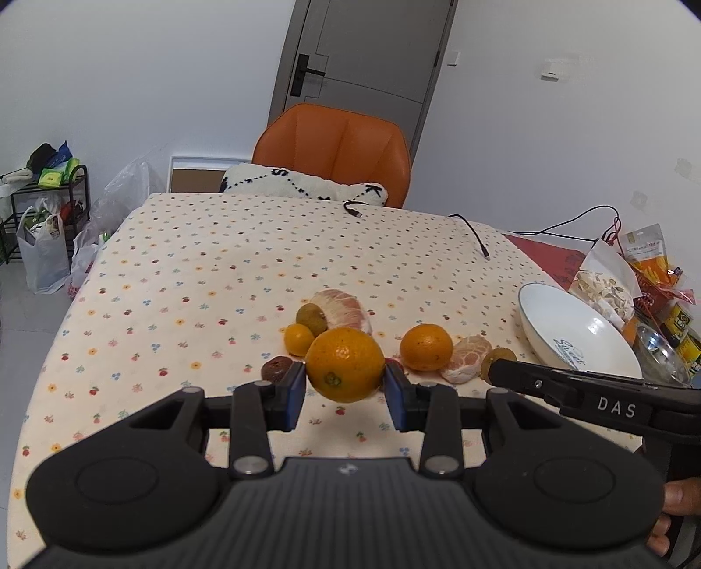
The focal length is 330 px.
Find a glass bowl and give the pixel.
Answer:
(662,350)

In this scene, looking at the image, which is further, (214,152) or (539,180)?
(214,152)

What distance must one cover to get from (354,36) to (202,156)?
1033mm

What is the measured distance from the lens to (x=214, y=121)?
140.4 cm

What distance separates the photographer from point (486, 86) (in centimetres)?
123.0

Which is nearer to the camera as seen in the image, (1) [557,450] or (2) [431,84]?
(1) [557,450]

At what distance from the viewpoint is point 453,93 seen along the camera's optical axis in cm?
145.9

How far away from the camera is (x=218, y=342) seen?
9.62 inches

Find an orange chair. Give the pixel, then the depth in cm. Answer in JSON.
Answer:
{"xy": [333, 149], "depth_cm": 95.8}

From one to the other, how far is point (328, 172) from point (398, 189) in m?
0.234

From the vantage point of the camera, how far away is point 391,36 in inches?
53.76

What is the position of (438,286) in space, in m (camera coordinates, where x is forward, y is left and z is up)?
(0.406, -0.116, 0.008)

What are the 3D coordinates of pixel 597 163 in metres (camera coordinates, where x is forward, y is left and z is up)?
(0.794, -0.841, 0.437)

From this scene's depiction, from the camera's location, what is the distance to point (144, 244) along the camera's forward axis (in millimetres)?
331

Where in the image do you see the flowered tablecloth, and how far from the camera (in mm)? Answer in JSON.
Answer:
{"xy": [197, 263], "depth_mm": 326}

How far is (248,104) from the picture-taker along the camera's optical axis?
55.65 inches

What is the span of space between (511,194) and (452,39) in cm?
107.8

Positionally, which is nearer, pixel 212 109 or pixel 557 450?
pixel 557 450

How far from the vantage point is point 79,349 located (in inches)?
7.50

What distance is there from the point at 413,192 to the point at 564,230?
1.060 meters
